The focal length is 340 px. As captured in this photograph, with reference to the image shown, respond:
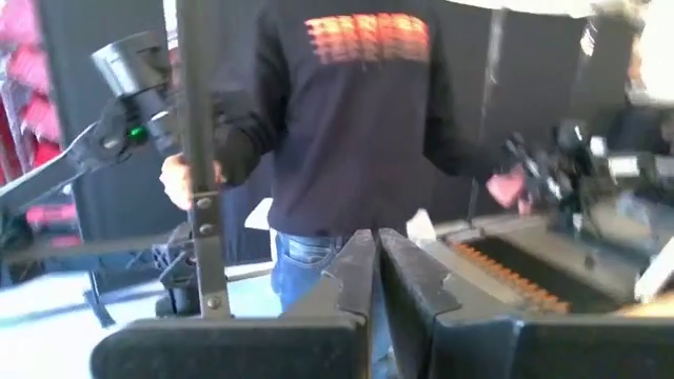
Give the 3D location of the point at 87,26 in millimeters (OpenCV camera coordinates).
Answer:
(-1215, -784, 1657)

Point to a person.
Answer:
[358,116]

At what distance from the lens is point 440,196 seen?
2.893 meters

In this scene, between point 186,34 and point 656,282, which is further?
point 656,282

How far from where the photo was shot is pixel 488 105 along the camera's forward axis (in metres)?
2.654

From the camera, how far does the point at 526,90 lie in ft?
8.835

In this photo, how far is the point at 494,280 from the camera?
2219mm

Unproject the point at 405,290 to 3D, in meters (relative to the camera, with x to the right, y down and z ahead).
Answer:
(0.015, 0.022, 0.071)

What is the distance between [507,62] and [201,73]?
2871 mm

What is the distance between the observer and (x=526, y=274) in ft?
7.434

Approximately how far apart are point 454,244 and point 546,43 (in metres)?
1.722

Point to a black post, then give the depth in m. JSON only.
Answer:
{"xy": [195, 158], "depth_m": 0.232}

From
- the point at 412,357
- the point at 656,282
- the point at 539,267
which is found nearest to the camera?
the point at 412,357

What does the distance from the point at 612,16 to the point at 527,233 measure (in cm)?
188.9

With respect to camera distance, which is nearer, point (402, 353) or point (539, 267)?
point (402, 353)

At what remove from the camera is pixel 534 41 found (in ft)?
8.502

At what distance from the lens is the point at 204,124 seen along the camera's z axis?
0.230 metres

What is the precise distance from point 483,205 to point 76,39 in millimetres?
3080

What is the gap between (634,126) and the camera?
7.584 feet
